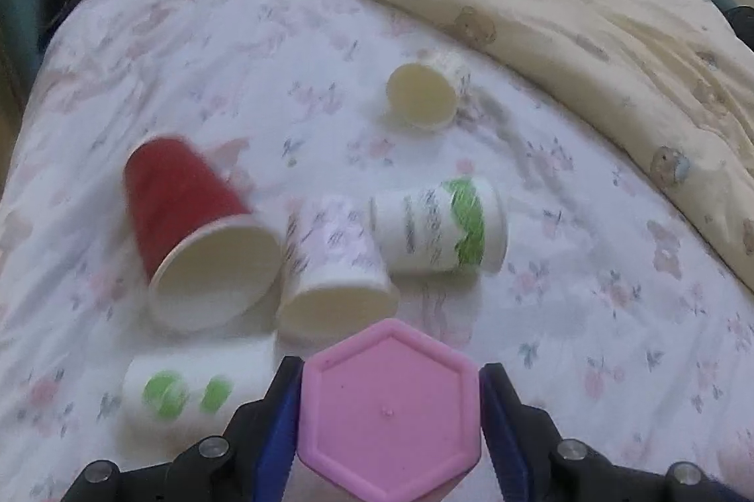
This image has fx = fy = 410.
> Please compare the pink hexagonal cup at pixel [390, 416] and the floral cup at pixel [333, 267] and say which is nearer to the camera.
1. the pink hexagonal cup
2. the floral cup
1
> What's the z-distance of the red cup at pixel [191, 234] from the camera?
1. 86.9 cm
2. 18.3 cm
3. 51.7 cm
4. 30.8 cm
2
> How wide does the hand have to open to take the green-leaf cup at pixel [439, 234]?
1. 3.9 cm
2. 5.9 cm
2
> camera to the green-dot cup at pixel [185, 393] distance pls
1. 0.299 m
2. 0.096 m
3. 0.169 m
3
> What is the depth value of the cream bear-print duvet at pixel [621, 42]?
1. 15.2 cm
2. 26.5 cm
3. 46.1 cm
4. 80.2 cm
3
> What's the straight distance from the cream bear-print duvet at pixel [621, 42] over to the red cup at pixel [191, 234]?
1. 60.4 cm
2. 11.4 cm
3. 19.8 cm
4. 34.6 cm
1
